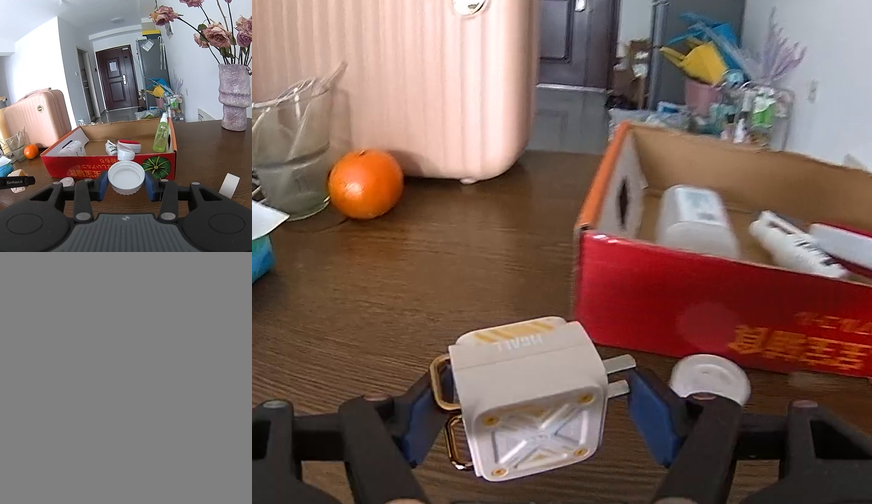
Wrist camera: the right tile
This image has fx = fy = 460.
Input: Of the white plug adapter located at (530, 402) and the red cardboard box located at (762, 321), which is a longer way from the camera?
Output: The red cardboard box is deeper.
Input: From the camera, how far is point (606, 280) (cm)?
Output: It's 22.9 cm away.
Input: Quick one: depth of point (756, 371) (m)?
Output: Depth: 0.241 m.
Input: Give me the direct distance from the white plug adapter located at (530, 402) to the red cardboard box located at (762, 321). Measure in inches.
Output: About 6.0 in apart.
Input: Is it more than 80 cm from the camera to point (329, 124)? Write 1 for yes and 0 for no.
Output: 0
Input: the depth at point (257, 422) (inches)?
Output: I'd say 3.0 in.
